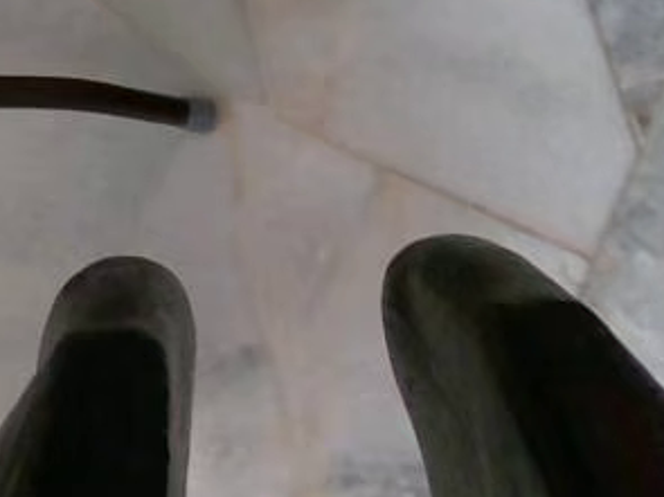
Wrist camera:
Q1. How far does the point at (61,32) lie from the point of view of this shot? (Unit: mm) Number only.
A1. 676

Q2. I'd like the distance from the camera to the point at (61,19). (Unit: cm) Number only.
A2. 67.8

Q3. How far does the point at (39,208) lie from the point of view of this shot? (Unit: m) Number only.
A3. 0.646

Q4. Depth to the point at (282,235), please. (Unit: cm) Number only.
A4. 66.7

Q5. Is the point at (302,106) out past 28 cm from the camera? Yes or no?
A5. yes

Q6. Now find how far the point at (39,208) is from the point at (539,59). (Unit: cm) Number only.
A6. 39.1

